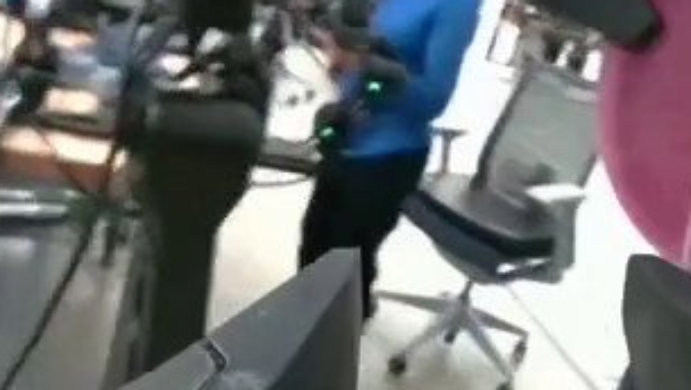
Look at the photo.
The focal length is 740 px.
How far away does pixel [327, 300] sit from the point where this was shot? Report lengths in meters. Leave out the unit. 0.087
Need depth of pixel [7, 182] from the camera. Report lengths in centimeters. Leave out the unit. 138.0
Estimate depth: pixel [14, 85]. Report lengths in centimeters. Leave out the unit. 151.4
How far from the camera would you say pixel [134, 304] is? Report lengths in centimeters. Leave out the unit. 48.1
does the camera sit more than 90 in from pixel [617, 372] yes
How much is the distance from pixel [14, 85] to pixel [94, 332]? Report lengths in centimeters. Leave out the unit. 88.7
